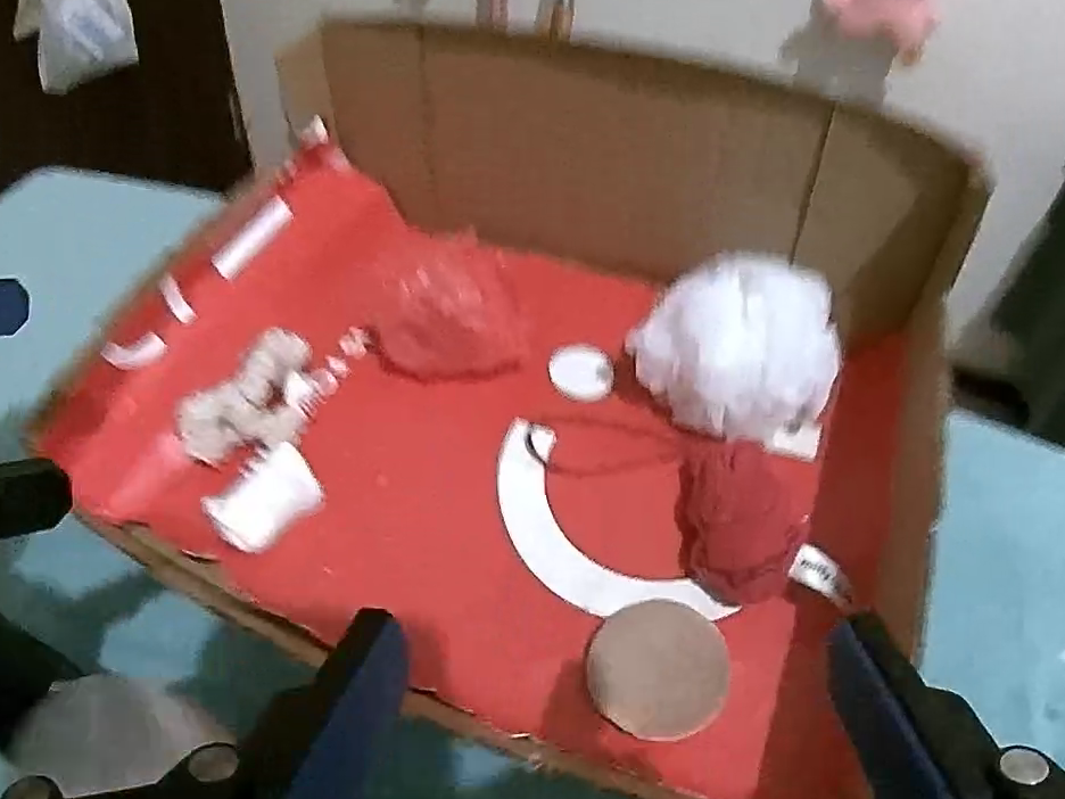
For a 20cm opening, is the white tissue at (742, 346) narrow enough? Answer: Yep
